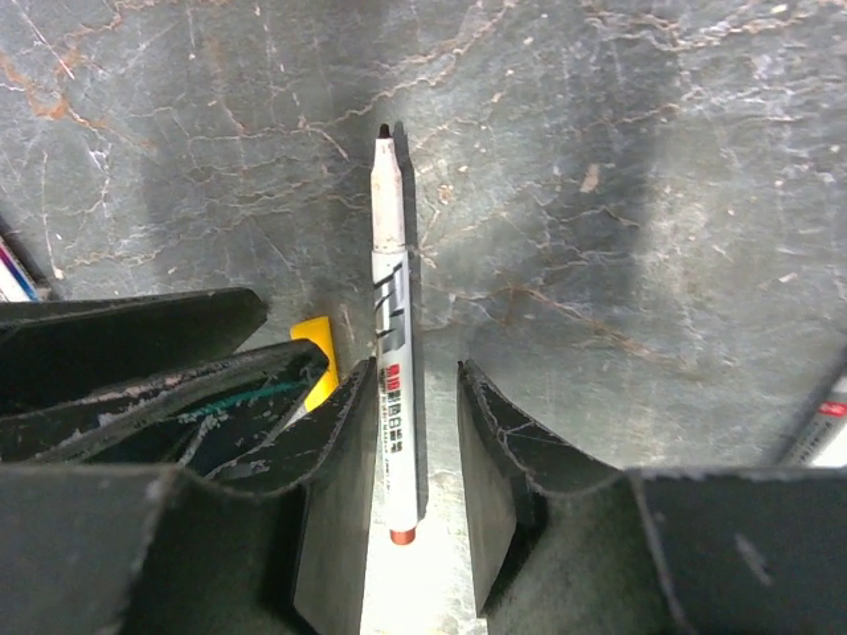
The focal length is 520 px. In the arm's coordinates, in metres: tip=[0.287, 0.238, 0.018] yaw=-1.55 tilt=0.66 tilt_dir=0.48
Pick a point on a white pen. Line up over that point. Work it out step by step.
White pen: pixel (389, 261)
Where the gripper would land: (416, 377)
Offset right in the picture: about -0.006 m
Offset up in the picture: about 0.034 m
Picture right, in the arm's axes = (cos(yaw), sin(yaw)) = (cos(-1.55), sin(-1.55)) = (0.021, -1.000)
Picture up, in the arm's axes = (-sin(yaw), cos(yaw)) = (1.000, 0.021)
Move = offset right * picture right + offset up * picture up = -0.006 * (0.021, -1.000) + 0.034 * (1.000, 0.021) = (0.034, 0.007) m
Target = tip + move = (0.287, 0.238) + (0.034, 0.007) = (0.321, 0.245) m
Distance to move = sqrt(0.034^2 + 0.007^2) = 0.035 m
Already lined up (within 0.02 m)? 0.035 >= 0.02, so no
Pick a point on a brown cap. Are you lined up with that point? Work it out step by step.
Brown cap: pixel (401, 539)
Where the gripper would land: (416, 377)
Offset right in the picture: about -0.004 m
Offset up in the picture: about -0.056 m
Picture right, in the arm's axes = (cos(yaw), sin(yaw)) = (cos(-1.55), sin(-1.55)) = (0.021, -1.000)
Picture up, in the arm's axes = (-sin(yaw), cos(yaw)) = (1.000, 0.021)
Move = offset right * picture right + offset up * picture up = -0.004 * (0.021, -1.000) + (-0.056) * (1.000, 0.021) = (-0.056, 0.003) m
Target = tip + move = (0.287, 0.238) + (-0.056, 0.003) = (0.231, 0.241) m
Distance to move = sqrt((-0.056)^2 + 0.003^2) = 0.056 m
Lined up (within 0.02 m)? 0.056 >= 0.02, so no
